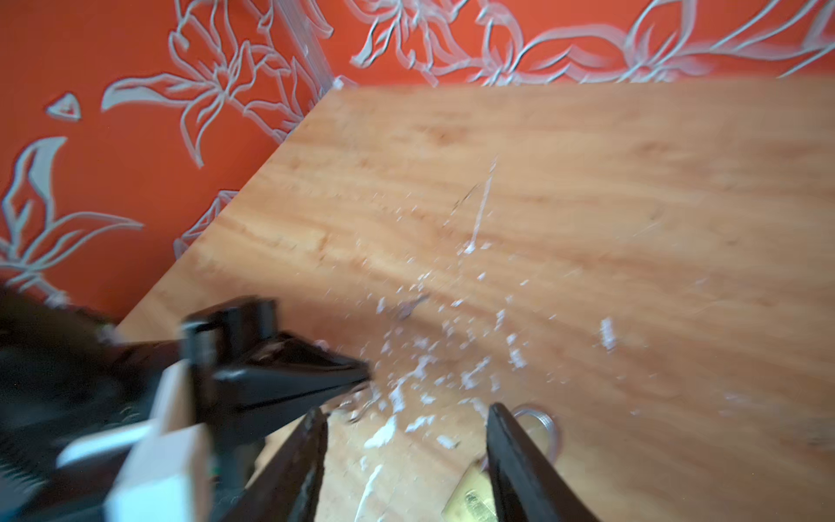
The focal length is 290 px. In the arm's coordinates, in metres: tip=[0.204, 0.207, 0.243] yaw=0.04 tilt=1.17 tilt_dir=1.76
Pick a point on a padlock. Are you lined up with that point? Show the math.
Padlock: at (471, 504)
Spot straight below the gripper: (486, 472)
Error right in the image ≈ -0.015 m
Error up in the image ≈ -0.021 m
Image right, in the arm's axes = (cos(yaw), sin(yaw)) = (cos(0.04), sin(0.04)) = (0.999, 0.040)
Image up, in the arm's axes = (-sin(yaw), cos(yaw)) = (-0.040, 0.999)
Move = error right * image right + error up * image up = -0.015 * (0.999, 0.040) + (-0.021) * (-0.040, 0.999) = (-0.014, -0.022) m
New position = tip + move = (0.204, 0.207) + (-0.014, -0.022) = (0.190, 0.185) m
Distance to move = sqrt((-0.014)^2 + (-0.022)^2) = 0.026 m
Lined up (within 0.02 m)? 0.026 >= 0.02, so no
